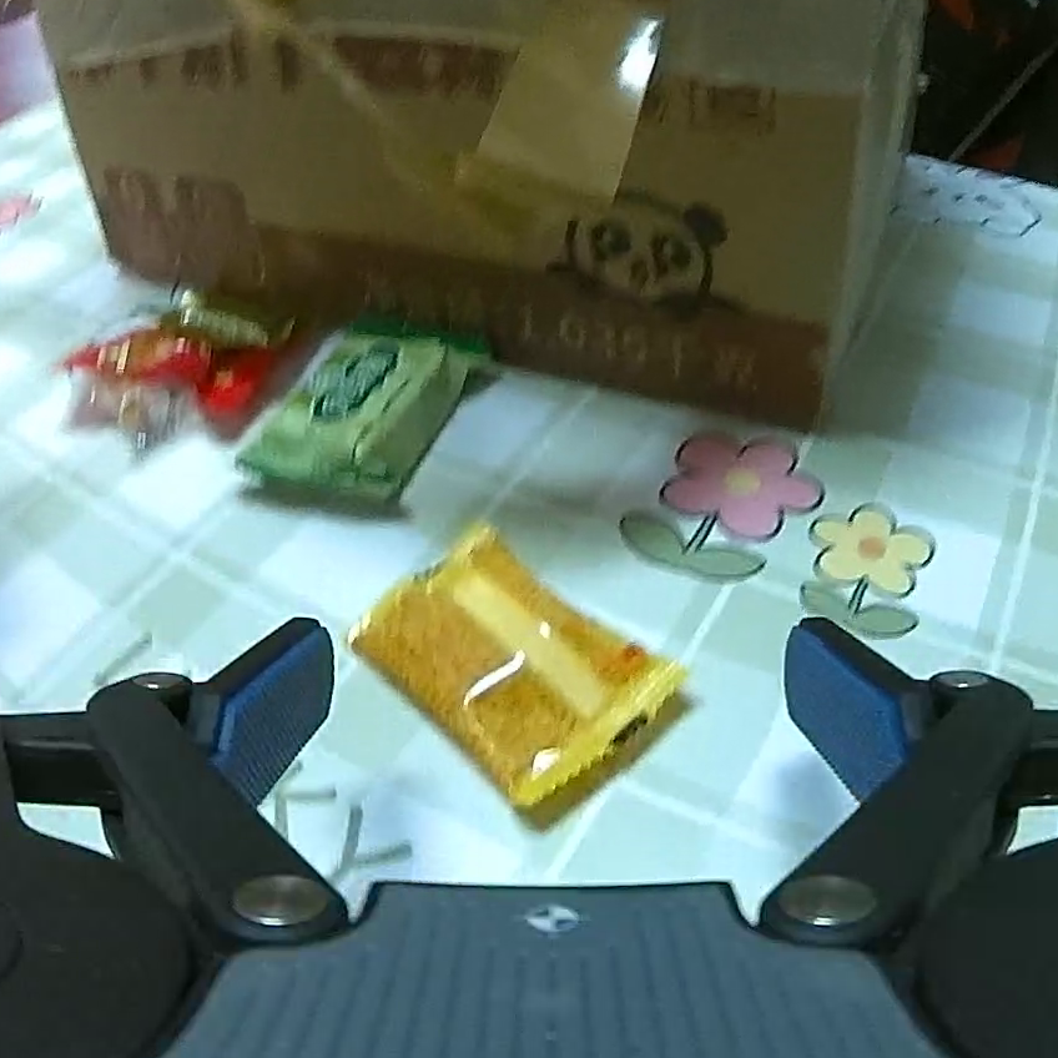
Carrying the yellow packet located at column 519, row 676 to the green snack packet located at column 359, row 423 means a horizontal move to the left in the frame.
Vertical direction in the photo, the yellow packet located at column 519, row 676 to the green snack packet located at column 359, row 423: up.
